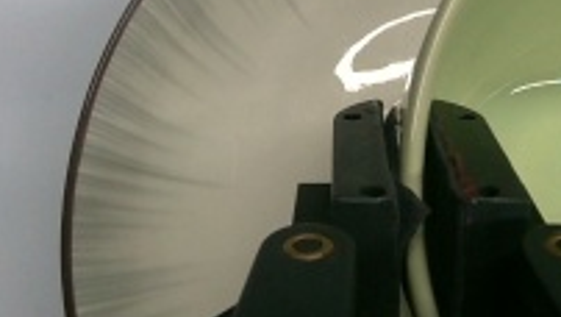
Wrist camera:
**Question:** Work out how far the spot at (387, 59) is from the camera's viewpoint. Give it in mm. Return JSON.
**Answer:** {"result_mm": 150}

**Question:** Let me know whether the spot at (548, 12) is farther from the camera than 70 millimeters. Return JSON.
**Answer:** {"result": true}

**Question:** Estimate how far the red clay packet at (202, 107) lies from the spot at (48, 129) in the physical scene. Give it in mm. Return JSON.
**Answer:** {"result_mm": null}

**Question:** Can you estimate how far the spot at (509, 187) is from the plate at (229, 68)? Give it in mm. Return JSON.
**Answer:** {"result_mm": 80}

